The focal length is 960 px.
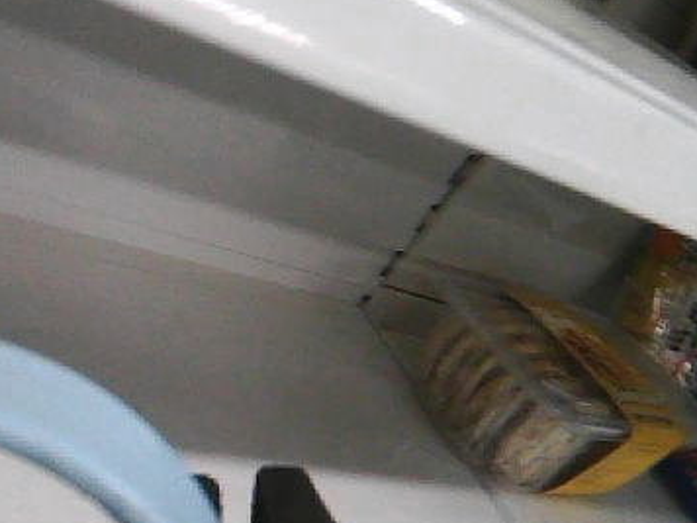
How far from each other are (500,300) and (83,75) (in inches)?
13.79

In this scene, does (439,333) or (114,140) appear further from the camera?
(439,333)

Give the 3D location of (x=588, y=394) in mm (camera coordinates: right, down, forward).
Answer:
(167, 94, 696)

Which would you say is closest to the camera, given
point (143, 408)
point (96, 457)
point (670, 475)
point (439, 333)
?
point (96, 457)

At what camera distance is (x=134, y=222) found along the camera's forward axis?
0.66 metres

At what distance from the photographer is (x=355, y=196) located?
2.488 feet

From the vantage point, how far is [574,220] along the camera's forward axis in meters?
0.89

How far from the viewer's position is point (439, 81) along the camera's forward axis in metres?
0.24

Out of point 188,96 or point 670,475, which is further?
point 670,475

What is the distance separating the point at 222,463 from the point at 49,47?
0.27 m

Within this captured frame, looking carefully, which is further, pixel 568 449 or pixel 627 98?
pixel 568 449

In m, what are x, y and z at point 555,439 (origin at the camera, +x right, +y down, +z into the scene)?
(0.144, 0.125, 0.694)

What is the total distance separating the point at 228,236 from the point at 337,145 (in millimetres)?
106

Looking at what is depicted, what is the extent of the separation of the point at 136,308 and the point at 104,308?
25 mm

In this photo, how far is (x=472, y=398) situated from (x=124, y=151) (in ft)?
0.99

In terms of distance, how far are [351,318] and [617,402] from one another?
199mm

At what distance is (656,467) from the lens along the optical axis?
0.91 metres

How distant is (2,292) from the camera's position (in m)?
0.52

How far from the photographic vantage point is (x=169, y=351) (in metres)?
0.58

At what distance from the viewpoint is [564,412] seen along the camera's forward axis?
2.204ft

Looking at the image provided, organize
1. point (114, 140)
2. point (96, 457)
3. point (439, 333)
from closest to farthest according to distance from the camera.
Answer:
point (96, 457) → point (114, 140) → point (439, 333)

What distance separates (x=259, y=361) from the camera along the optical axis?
0.63m

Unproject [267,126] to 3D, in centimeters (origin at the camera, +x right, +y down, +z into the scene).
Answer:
(-5.7, -9.5, 67.7)
